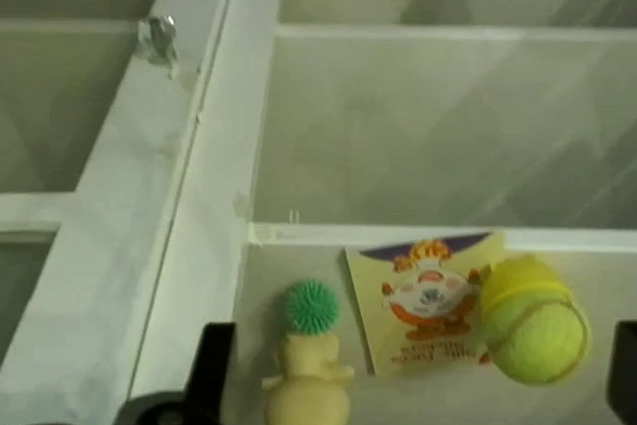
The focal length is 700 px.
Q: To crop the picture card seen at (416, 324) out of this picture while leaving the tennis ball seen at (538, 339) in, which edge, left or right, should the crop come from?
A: left
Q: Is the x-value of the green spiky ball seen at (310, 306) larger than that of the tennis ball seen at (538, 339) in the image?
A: no
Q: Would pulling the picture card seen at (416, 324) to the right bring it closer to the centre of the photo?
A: no
